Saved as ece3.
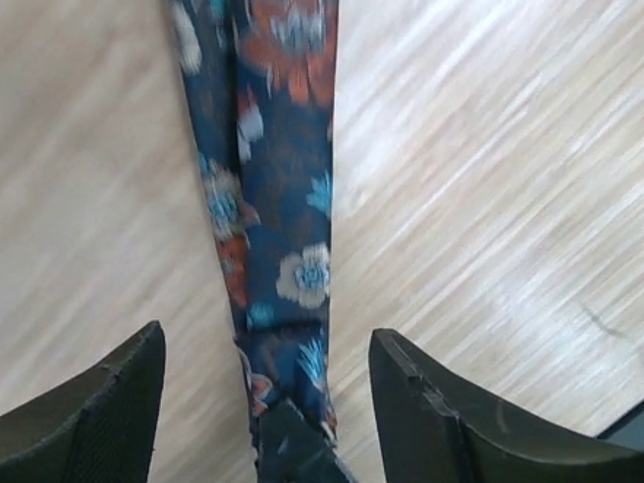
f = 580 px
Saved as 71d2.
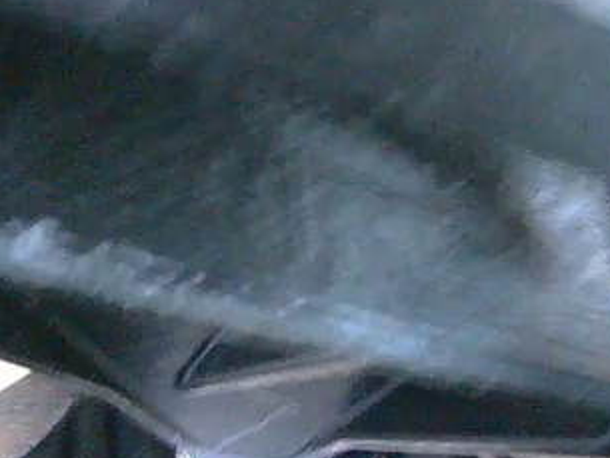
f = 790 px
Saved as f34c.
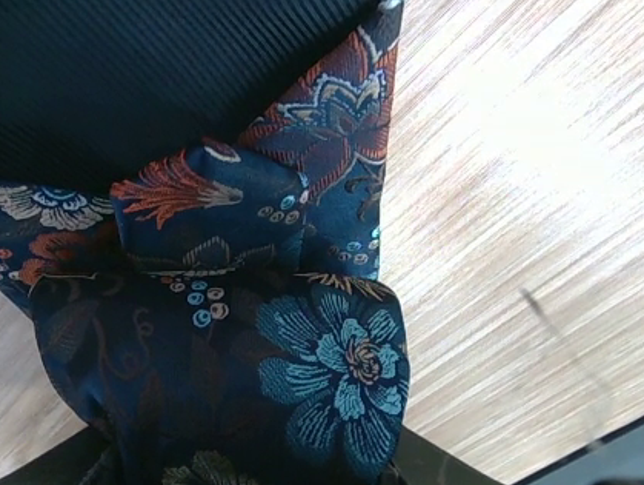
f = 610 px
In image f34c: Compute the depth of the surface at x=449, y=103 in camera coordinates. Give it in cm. Approx. 11.4 cm.
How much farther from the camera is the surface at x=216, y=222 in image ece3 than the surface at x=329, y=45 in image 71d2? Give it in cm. 16.3 cm.
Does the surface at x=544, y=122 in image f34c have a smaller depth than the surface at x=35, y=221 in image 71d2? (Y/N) N.
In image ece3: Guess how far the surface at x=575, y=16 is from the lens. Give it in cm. Approx. 19.5 cm.
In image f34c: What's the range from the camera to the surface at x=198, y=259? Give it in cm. Approx. 9.7 cm.
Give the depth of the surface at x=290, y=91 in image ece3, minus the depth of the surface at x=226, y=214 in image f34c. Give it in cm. 7.5 cm.
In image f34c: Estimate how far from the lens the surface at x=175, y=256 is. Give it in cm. Approx. 9.6 cm.
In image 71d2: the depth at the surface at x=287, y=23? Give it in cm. Approx. 3.1 cm.
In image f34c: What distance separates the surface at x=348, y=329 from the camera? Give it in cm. Approx. 9.4 cm.
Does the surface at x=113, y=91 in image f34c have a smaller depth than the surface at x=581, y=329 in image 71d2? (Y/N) N.
